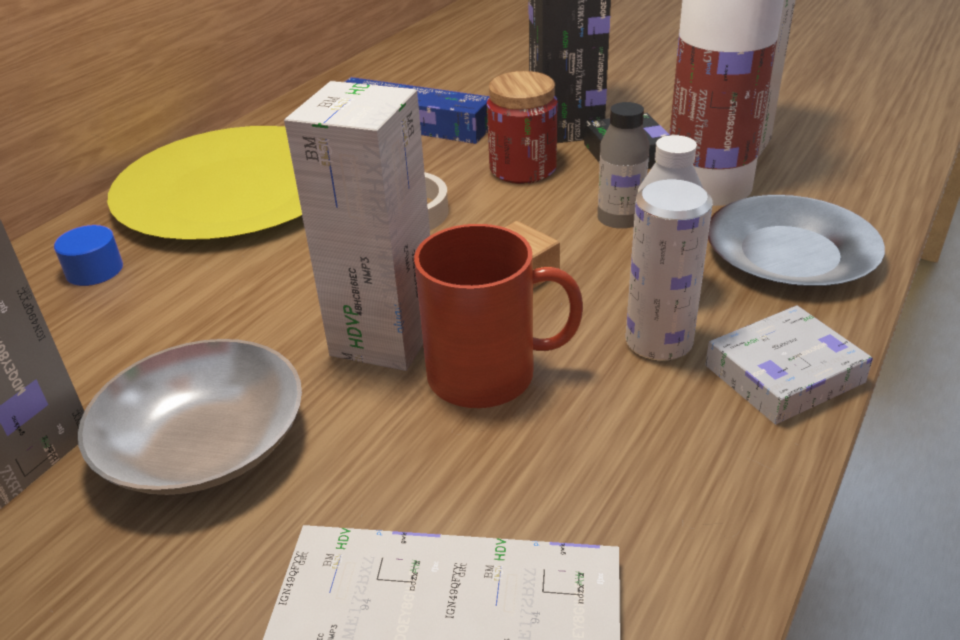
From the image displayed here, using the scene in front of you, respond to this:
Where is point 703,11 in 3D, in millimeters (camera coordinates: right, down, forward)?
(195, -270, 753)

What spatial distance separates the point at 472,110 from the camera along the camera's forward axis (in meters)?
0.97

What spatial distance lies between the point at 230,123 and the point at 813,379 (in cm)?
76.3

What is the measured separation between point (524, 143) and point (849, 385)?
1.316ft

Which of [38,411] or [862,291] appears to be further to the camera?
[862,291]

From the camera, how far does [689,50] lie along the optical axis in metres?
0.78

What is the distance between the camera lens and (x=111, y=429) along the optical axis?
60.9cm

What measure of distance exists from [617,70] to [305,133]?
0.68m

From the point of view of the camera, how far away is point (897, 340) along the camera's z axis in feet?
5.58

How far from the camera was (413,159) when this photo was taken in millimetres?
614

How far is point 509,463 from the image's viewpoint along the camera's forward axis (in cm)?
59.0

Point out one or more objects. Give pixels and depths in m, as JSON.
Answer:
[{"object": "box", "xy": [363, 216], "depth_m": 0.594}, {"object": "plate", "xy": [210, 185], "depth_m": 0.925}]

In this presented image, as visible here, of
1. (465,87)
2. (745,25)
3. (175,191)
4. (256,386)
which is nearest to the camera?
(256,386)

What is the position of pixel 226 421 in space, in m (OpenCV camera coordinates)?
(-0.186, 0.074, 0.630)

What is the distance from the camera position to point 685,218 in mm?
587

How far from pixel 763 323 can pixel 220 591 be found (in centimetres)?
43.1

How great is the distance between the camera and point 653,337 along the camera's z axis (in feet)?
2.14

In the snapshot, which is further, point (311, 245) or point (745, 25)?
point (745, 25)
